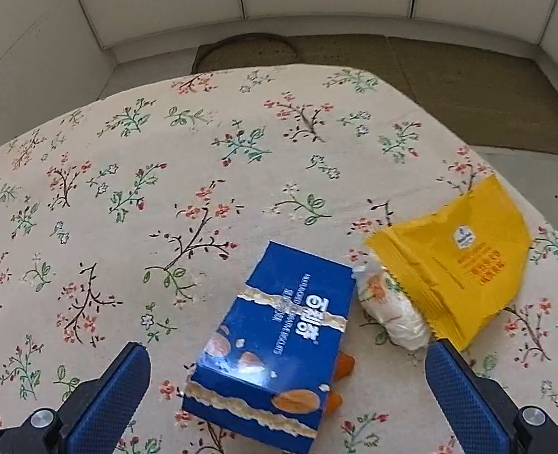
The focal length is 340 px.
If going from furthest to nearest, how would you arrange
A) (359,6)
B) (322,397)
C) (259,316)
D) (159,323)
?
1. (359,6)
2. (159,323)
3. (259,316)
4. (322,397)

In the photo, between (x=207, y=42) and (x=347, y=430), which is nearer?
(x=347, y=430)

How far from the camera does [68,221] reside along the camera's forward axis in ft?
0.748

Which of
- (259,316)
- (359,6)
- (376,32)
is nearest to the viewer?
(259,316)

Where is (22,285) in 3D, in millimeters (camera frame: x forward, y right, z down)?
(209, -200, 41)

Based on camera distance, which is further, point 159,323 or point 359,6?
point 359,6

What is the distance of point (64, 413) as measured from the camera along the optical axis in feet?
0.213

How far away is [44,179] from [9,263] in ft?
0.262

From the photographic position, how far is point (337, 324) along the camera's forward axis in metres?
0.155

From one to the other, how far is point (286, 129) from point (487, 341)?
199mm

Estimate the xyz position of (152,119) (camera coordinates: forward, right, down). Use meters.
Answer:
(0.265, -0.106, -0.091)

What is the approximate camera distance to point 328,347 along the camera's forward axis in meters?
0.144

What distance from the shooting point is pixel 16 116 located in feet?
1.594

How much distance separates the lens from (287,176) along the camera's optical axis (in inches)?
9.06

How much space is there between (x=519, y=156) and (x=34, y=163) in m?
0.780

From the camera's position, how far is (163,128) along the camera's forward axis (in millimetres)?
259

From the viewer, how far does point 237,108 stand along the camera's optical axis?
10.30 inches

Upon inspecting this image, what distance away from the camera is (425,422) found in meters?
0.150

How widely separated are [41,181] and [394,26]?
0.840 m

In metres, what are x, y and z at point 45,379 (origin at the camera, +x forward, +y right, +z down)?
(0.176, -0.160, 0.100)

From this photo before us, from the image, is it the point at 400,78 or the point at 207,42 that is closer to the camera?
the point at 400,78

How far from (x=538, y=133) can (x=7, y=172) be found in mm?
935

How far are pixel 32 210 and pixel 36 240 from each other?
3.6 centimetres
